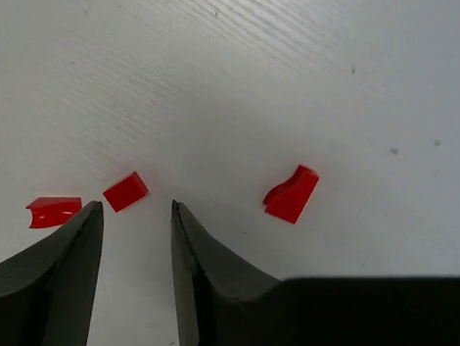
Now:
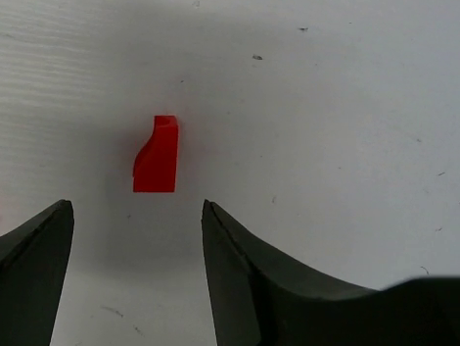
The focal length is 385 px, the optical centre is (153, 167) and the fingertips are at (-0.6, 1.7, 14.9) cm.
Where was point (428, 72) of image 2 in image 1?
out of view
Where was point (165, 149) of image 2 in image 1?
[302, 191]
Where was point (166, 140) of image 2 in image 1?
[305, 185]
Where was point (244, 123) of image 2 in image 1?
[364, 196]
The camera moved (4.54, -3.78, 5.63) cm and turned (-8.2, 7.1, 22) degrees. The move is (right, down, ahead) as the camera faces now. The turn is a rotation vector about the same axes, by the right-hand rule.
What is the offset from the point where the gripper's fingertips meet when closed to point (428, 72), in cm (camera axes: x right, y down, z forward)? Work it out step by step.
Same point in image 1: out of view, so can't triangulate
Depth by eye ≈ 17.5 cm
Right of the camera ≈ 12.7 cm
Down from the camera ≈ -4.4 cm
From the fingertips = (right, down, depth) - fingertips = (12.7, -4.4, 17.5) - (-0.6, 1.7, 14.9) = (13.3, -6.1, 2.6) cm
Between the fingers? no
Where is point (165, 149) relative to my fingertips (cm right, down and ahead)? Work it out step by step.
Same point in image 1: (302, 191)
Lens distortion: small
Corrected for the turn = (302, 191) rotated by (8.2, -7.1, -22) degrees = (240, 90)
Parallax in x = 240 - 165 = 75 px
Pixels from centre = 240 - 153 = 87 px
Depth = (focal length × move right - pixels from centre × move ahead) / parallax = (385 × 4.54 - 87 × 5.63) / 75 = (1747.9 - 489.81) / 75 = 1258.09 / 75 = 16.8 cm
Right of the camera = (x - centre x) × depth / focal length = (165 - 153) × 16.8 / 385 = 0.5 cm
Down from the camera = (y - centre y) × depth / focal length = (149 - 167) × 16.8 / 385 = -0.8 cm
From the fingertips = (right, down, depth) - fingertips = (0.5, -0.8, 16.8) - (-0.6, 1.7, 14.9) = (1.1, -2.5, 1.9) cm
Between the fingers? no
